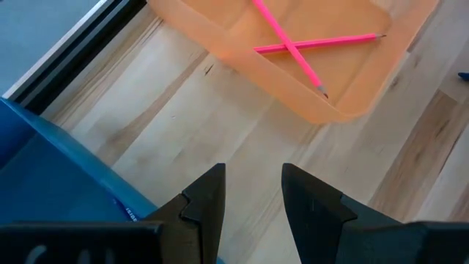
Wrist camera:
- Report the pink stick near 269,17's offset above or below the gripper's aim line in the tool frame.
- 8.7 centimetres up
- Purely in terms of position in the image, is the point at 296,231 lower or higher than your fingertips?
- lower
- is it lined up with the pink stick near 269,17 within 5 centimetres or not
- no
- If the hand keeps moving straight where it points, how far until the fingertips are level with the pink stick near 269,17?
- approximately 19.5 centimetres
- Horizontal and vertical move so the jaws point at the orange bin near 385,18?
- 16.5 centimetres to the right and 8.9 centimetres up
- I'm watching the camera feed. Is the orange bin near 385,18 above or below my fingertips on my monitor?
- above
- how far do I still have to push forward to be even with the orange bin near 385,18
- approximately 21.1 centimetres
